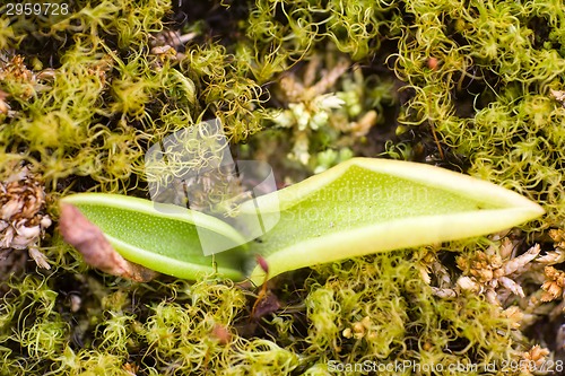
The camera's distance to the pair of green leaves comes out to 10.8cm.
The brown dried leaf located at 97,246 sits 10.3cm from the camera.
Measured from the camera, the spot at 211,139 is 11.1cm away.
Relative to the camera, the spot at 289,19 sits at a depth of 11.2cm.
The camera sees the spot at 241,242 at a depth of 10.9cm.
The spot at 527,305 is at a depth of 11.1cm.
